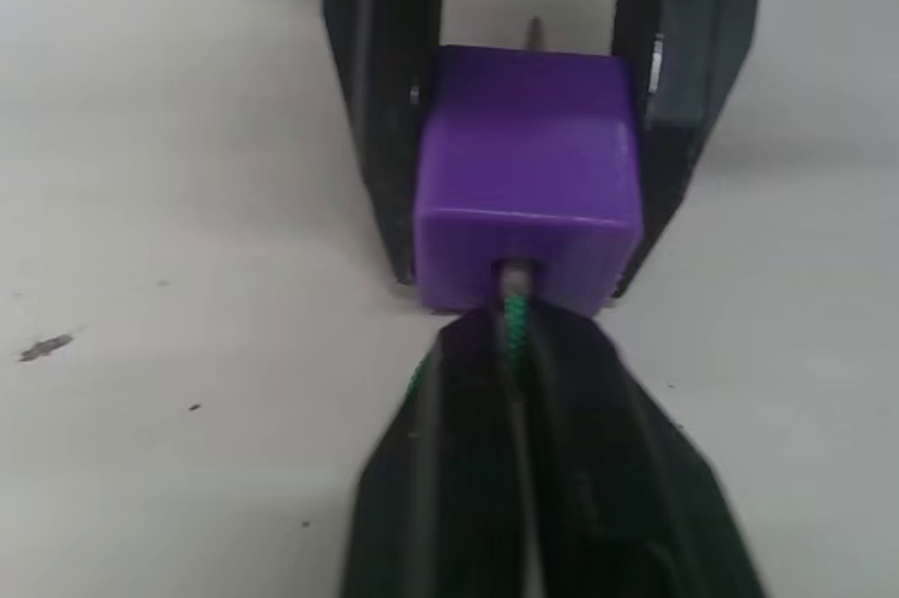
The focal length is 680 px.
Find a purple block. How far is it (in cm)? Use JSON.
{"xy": [527, 161], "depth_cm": 8.7}
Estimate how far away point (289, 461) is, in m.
0.09
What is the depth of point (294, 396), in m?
0.10
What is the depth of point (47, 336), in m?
0.10
